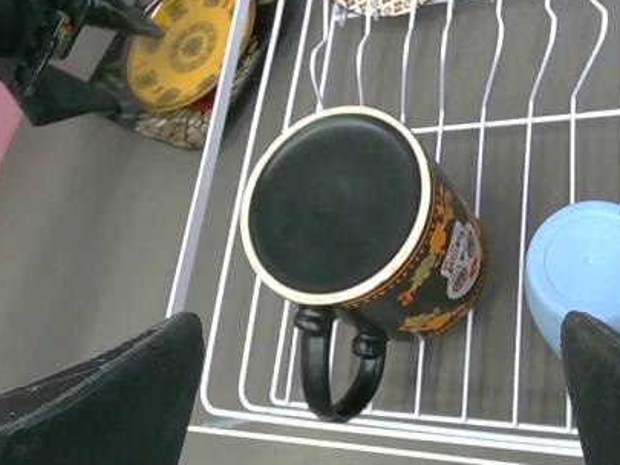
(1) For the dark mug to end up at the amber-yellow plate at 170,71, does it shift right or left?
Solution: Left.
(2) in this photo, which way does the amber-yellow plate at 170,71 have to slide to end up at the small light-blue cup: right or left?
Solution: Right.
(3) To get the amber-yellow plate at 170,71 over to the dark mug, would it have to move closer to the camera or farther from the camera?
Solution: Closer.
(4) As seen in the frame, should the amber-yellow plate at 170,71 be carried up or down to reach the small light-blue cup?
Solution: Down.
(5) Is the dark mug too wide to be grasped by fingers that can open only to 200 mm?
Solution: No.
